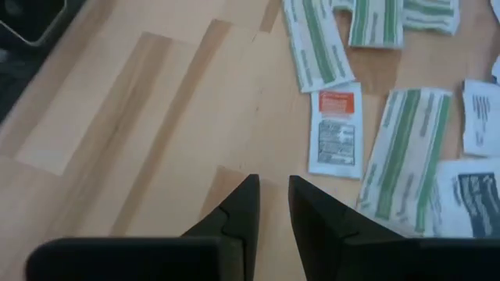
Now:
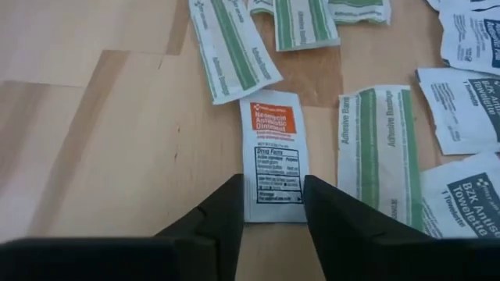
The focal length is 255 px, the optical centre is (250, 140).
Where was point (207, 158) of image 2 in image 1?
[279, 115]
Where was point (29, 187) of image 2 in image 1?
[157, 110]
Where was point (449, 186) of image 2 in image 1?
[459, 175]
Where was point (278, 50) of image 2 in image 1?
[350, 45]
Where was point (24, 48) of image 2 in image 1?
[157, 8]
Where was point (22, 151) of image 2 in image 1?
[153, 85]
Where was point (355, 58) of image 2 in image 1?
[412, 60]
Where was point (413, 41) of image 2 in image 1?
[470, 54]
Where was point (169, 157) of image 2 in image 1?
[252, 109]
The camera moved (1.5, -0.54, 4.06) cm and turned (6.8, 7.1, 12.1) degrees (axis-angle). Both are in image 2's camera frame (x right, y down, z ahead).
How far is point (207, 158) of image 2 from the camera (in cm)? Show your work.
Match in image 1: (279, 115)
Lens distortion: small
Without the rotation = (279, 115) rotated by (-6.8, -7.1, -12.1) degrees = (245, 143)
Disparity in x = 245 - 207 = 38 px
Pixels from centre = 245 - 250 = -5 px
Depth = (focal length * move right - pixels from centre * move ahead) / disparity = (255 * 1.5 - (-5) * 4.06) / 38 = (382.5 - (-20.3)) / 38 = 402.8 / 38 = 10.6 cm
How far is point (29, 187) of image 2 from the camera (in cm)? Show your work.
Match in image 1: (157, 110)
Lens distortion: small
Without the rotation = (157, 110) rotated by (-6.8, -7.1, -12.1) degrees = (118, 164)
Disparity in x = 118 - 29 = 89 px
Pixels from centre = 118 - 250 = -132 px
Depth = (focal length * move right - pixels from centre * move ahead) / disparity = (255 * 1.5 - (-132) * 4.06) / 89 = (382.5 - (-535.92)) / 89 = 918.42 / 89 = 10.3 cm
